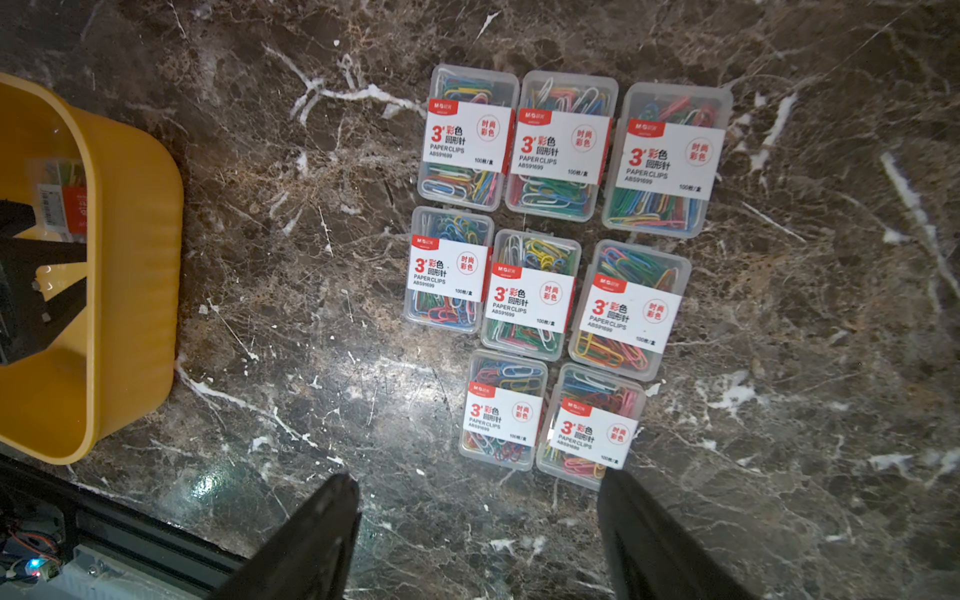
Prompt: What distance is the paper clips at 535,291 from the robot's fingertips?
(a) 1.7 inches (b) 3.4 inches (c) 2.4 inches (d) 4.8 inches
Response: d

